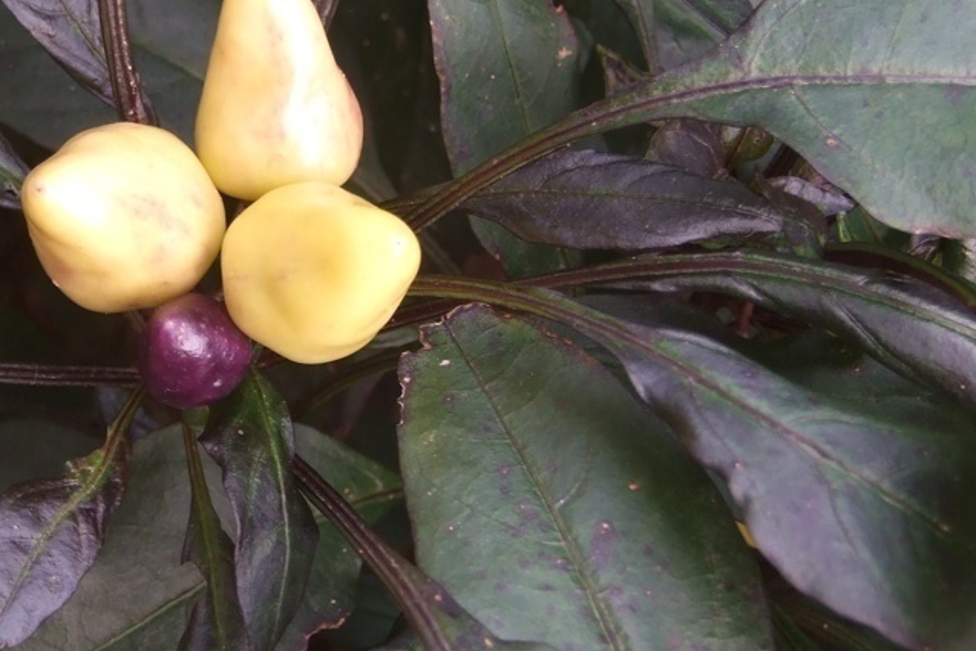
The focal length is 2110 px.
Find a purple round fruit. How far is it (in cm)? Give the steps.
Location: (192, 353)
Edge pixels: (167, 403), (218, 304)
Span in the image = √((218 - 167)² + (403 - 304)²) = 111 px
Real span ≈ 1.1 cm
Depth = focal length × real span / span in the image = 2110 × 1.1 / 111 = 20.9 cm
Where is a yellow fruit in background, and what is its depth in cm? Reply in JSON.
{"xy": [273, 86], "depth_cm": 20.6}
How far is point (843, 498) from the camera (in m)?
0.204
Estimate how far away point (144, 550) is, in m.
0.251
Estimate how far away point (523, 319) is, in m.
0.224
